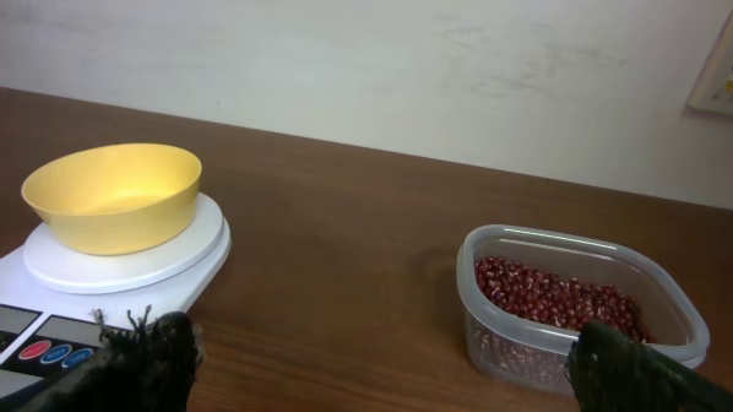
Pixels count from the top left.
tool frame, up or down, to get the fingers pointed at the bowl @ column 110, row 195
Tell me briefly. Shift down.
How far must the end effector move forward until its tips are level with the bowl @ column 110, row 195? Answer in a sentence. In the pointing direction, the distance still to close between the jaws and the bowl @ column 110, row 195 is 247 millimetres.
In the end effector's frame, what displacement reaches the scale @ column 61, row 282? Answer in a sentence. Move the gripper 231 millimetres left, 103 millimetres down and 152 millimetres forward.
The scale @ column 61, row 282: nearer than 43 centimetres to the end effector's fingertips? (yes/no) Yes.
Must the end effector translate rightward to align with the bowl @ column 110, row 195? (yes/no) No.
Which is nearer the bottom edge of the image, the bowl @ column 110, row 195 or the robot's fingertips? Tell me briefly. The robot's fingertips are nearer the bottom of the image than the bowl @ column 110, row 195.
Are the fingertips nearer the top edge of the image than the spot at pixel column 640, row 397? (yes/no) Yes.
